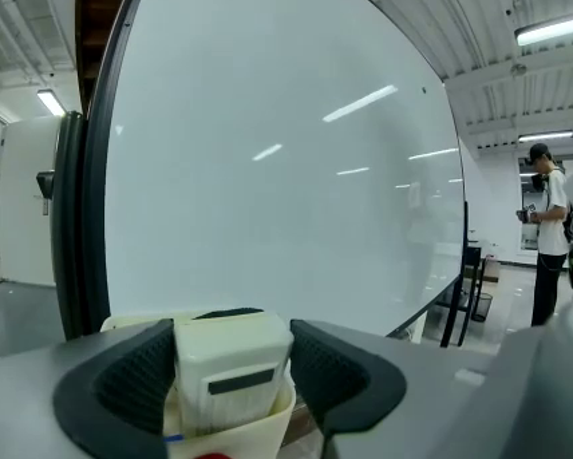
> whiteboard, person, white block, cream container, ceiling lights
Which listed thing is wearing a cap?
Person
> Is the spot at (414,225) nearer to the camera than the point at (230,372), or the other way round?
point at (230,372)
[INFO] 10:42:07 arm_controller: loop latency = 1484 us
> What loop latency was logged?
1484 us
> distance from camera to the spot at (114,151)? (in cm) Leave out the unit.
11.6
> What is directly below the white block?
A cream container
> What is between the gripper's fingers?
A white block with a dark stripe
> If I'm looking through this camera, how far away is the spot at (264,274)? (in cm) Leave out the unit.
20.4
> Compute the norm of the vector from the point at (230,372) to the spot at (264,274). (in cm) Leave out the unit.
13.2
